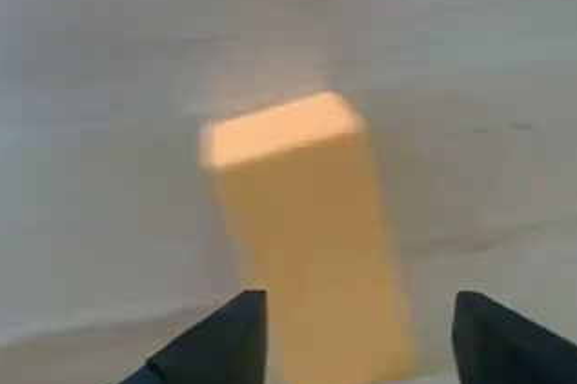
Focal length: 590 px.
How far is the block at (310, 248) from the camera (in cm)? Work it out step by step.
Actual span ≈ 3.0 cm
Edges: (242, 269), (387, 225)
Apparent span = √((387 − 242)² + (269 − 225)²) = 152 px
Depth = focal length × actual span ÷ apparent span = 590 × 3.0 ÷ 152 = 11.6 cm
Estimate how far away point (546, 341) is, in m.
0.08
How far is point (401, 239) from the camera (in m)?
0.15
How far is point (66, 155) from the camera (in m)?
0.13
